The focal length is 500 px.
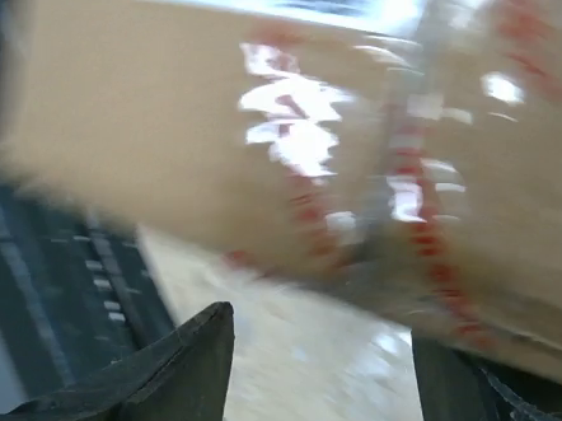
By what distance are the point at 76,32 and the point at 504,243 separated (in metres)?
0.101

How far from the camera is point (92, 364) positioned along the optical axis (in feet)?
1.173

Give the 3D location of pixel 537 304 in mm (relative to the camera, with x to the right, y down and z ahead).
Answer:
(46, 17, 86)

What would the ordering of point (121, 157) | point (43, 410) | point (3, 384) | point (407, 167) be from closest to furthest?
point (43, 410)
point (407, 167)
point (121, 157)
point (3, 384)

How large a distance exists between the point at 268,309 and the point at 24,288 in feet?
0.656

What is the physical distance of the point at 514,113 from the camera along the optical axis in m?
0.090

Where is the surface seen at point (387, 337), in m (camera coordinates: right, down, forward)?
(0.059, 0.071, 0.270)

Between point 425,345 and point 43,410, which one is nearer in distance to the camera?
point 43,410

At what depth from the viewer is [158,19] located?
114 mm

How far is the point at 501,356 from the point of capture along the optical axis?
0.285ft

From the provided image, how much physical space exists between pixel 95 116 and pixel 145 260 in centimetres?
23.7

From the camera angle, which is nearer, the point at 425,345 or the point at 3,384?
the point at 425,345

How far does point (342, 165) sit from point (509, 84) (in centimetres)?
3.5

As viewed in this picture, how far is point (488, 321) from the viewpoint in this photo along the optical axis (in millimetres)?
90

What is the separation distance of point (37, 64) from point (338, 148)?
7.2 cm

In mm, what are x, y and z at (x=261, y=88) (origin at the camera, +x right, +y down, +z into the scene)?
(-4, -25, 107)

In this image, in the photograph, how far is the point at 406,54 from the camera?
0.099 meters

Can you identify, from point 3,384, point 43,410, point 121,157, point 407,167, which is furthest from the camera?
point 3,384

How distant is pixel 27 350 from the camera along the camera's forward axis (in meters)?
0.384

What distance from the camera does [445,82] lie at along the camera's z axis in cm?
9.6

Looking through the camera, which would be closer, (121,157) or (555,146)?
(555,146)

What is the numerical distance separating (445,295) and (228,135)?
56 millimetres

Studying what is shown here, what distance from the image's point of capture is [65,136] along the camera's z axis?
0.119m
